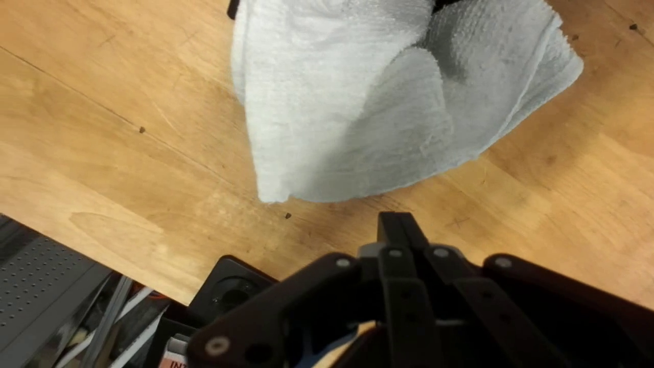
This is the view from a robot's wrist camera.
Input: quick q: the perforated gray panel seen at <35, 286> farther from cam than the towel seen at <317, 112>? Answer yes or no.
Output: Yes
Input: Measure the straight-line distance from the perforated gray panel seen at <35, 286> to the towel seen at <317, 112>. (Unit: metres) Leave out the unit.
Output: 1.096
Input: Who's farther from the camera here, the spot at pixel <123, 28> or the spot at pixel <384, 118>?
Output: spot at pixel <123, 28>
